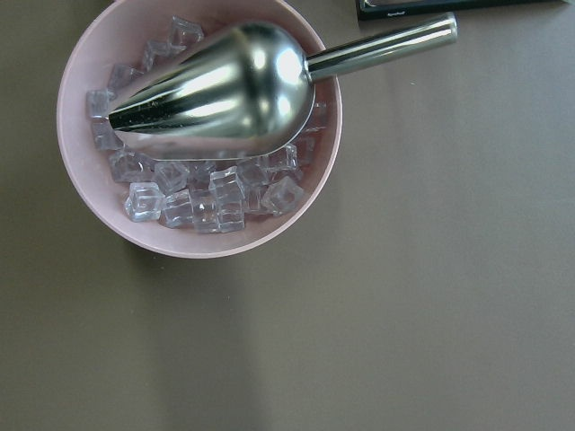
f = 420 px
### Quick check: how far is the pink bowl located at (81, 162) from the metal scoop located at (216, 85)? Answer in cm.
The distance is about 12 cm.

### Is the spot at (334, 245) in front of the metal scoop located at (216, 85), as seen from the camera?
no

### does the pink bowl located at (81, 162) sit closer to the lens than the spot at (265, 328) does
yes

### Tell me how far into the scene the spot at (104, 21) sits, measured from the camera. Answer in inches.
It's 12 in away.

